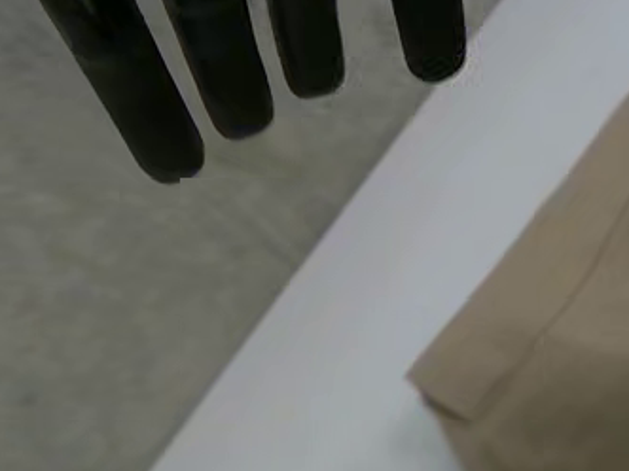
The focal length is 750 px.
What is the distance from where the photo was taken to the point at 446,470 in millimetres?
274

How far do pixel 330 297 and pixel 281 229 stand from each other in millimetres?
129

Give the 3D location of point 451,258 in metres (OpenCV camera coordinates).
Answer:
(0.074, 0.012, 0.398)

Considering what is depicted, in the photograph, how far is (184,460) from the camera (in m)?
0.521

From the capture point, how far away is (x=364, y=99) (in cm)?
66.0

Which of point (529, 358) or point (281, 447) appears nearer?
point (529, 358)

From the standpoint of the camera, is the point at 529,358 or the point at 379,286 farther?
the point at 379,286

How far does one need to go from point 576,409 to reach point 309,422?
18.9cm

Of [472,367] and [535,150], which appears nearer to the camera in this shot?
[472,367]

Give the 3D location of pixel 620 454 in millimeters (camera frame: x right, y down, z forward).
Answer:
(92, 66, 211)

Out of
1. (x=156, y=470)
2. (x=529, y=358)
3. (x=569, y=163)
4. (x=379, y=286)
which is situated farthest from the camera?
(x=156, y=470)

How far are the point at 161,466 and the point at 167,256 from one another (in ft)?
0.515

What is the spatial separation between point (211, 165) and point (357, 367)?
10.41 inches

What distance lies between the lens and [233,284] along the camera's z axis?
23.96 inches

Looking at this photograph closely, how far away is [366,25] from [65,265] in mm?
321

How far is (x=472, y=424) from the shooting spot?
278 mm

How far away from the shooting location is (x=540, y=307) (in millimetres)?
291

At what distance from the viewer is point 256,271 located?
0.616 metres

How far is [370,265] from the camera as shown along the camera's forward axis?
49.3 cm

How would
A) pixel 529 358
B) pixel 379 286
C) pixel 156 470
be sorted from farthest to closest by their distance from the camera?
pixel 156 470
pixel 379 286
pixel 529 358

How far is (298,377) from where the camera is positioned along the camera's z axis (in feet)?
1.504

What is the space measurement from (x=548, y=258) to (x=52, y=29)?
1.366ft

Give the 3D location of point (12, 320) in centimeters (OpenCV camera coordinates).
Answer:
(-20.8, 6.0, 54.8)
